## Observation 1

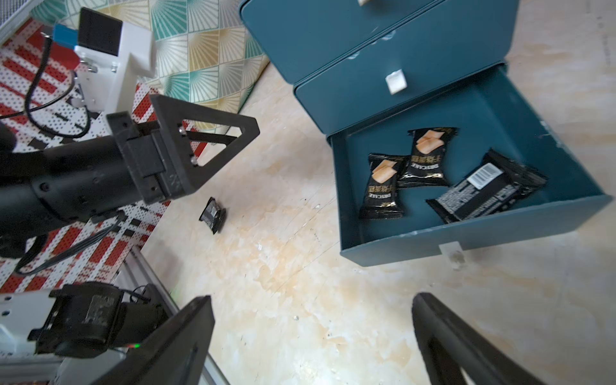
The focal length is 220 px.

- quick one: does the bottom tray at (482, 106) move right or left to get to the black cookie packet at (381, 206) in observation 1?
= left
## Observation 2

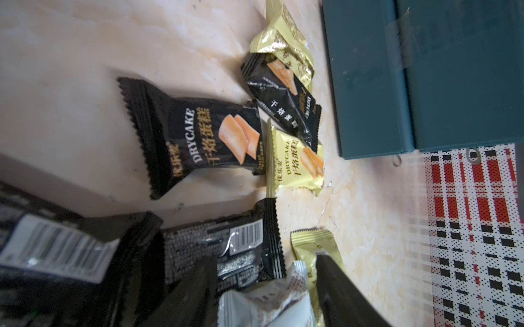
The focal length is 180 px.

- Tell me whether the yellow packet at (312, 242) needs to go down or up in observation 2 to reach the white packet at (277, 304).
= down
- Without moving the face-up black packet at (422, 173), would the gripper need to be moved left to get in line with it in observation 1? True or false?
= False.
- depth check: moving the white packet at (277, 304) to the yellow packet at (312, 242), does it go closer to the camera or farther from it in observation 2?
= farther
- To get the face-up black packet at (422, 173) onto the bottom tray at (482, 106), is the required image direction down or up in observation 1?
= up
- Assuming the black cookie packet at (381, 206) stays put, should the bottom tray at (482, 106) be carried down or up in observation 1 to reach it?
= down
